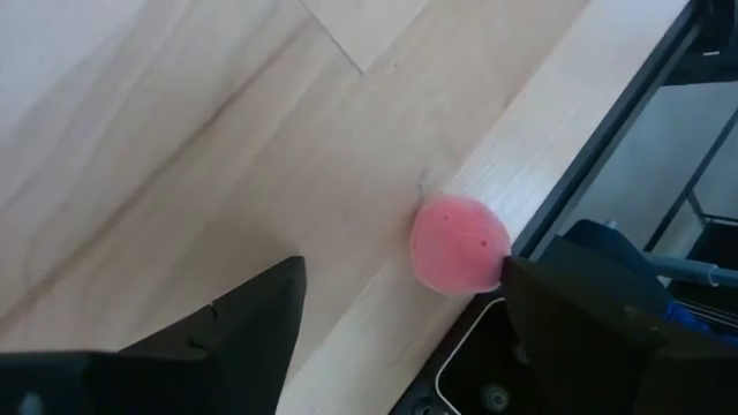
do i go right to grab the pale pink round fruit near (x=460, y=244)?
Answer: Yes
